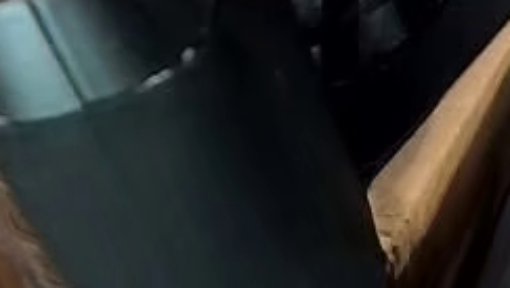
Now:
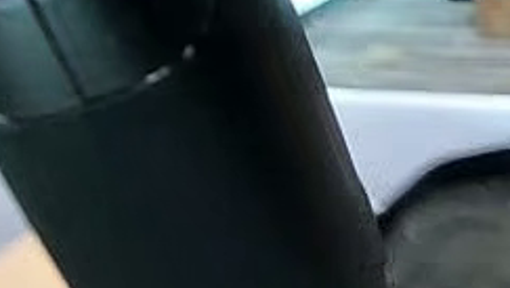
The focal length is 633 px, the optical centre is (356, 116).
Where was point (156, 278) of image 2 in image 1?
on the gripper
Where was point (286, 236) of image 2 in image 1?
on the gripper
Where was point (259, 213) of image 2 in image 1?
on the gripper
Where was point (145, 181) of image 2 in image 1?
on the gripper
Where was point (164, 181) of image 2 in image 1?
on the gripper
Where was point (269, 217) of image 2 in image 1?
on the gripper
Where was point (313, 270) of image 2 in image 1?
on the gripper
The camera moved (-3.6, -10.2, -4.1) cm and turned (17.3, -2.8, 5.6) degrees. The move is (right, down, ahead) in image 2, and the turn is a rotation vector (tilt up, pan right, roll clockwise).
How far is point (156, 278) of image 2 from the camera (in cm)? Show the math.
Same point in image 1: it moves with the camera, so can't triangulate
Depth ≈ 6.4 cm
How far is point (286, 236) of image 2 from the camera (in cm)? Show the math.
Same point in image 1: it moves with the camera, so can't triangulate
Depth ≈ 6.5 cm
